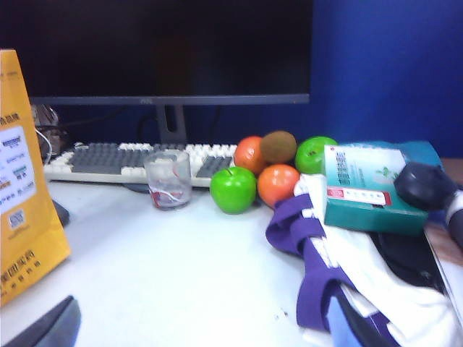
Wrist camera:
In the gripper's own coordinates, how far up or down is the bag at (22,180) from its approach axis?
12.6 centimetres down

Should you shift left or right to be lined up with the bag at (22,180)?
left

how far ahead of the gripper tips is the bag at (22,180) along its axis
about 25.4 centimetres

